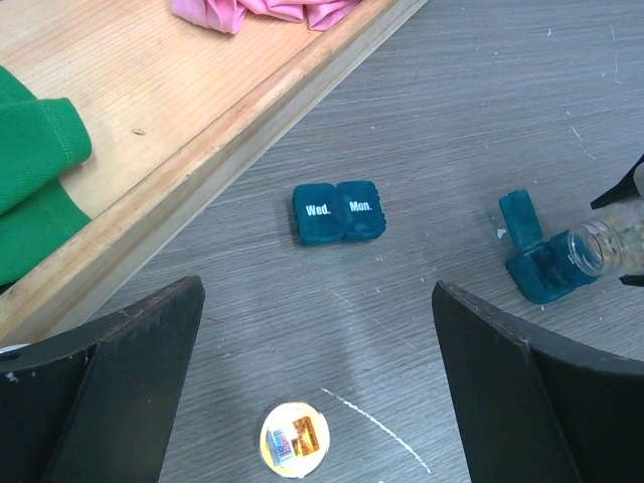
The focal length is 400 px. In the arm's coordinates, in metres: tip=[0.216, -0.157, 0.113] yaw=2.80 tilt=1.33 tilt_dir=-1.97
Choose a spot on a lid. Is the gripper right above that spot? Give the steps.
Lid: at (517, 208)
Where the gripper would land: (282, 341)
Gap right in the picture: about 0.159 m
Gap up in the picture: about 0.094 m
Picture right, in the arm's axes = (cos(yaw), sin(yaw)) = (cos(2.80), sin(2.80)) = (-0.942, 0.335)
Picture up, in the arm's axes = (-sin(yaw), cos(yaw)) = (-0.335, -0.942)
Move = gap right * picture right + gap up * picture up = 0.159 * (-0.942, 0.335) + 0.094 * (-0.335, -0.942) = (-0.181, -0.035) m
Goal = tip + move = (0.216, -0.157) + (-0.181, -0.035) = (0.035, -0.192) m
Distance to move = sqrt((-0.181)^2 + (-0.035)^2) = 0.184 m
Lined up (within 0.02 m)? 0.184 >= 0.02, so no
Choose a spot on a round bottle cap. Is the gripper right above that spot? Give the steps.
Round bottle cap: at (294, 437)
Where the gripper would land: (282, 341)
Gap right in the picture: about 0.006 m
Gap up in the picture: about -0.053 m
Picture right, in the arm's axes = (cos(yaw), sin(yaw)) = (cos(2.80), sin(2.80)) = (-0.942, 0.335)
Picture up, in the arm's axes = (-sin(yaw), cos(yaw)) = (-0.335, -0.942)
Move = gap right * picture right + gap up * picture up = 0.006 * (-0.942, 0.335) + (-0.053) * (-0.335, -0.942) = (0.012, 0.052) m
Goal = tip + move = (0.216, -0.157) + (0.012, 0.052) = (0.228, -0.105) m
Distance to move = sqrt(0.012^2 + 0.052^2) = 0.053 m
Lined up (within 0.02 m)? 0.053 >= 0.02, so no
